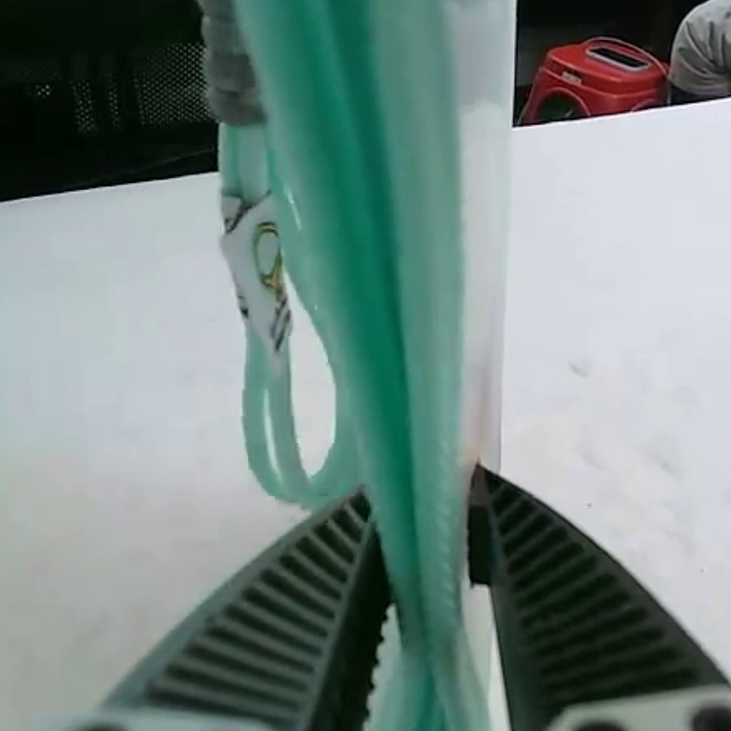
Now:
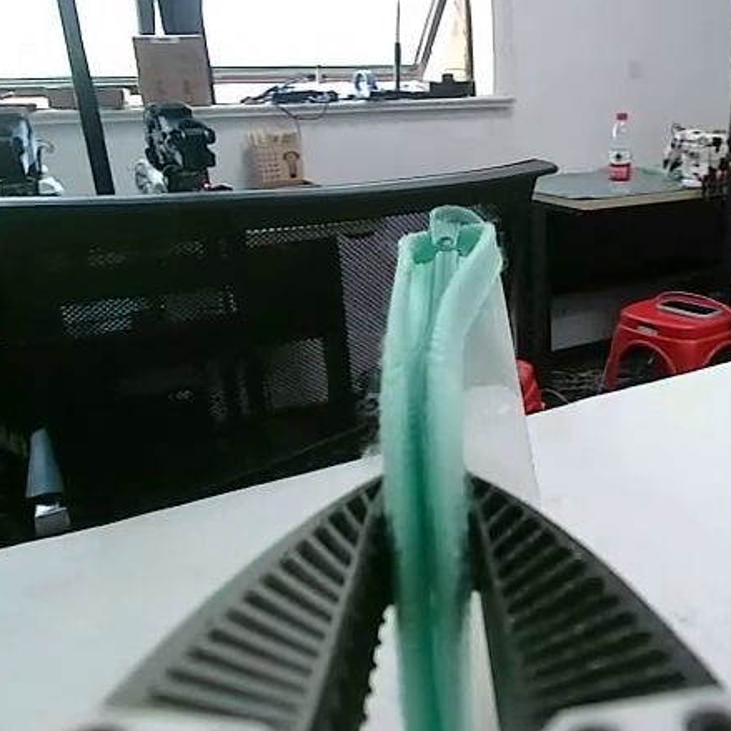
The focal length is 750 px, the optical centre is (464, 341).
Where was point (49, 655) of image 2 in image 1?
out of view
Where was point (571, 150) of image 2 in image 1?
out of view
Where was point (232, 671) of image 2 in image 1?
on the gripper
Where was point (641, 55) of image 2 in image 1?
out of view
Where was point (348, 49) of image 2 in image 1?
out of view
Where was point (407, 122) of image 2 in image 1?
out of view
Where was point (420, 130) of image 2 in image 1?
out of view
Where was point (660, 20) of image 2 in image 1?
out of view
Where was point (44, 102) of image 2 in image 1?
out of view
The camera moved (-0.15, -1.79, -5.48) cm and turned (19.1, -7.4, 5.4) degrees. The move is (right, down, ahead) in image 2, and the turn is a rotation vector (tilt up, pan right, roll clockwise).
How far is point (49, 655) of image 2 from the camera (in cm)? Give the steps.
Same point in image 1: out of view, so can't triangulate
Depth by eye ≈ 37.8 cm
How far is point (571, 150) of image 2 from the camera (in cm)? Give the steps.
Same point in image 1: out of view, so can't triangulate
Depth by eye ≈ 312.4 cm
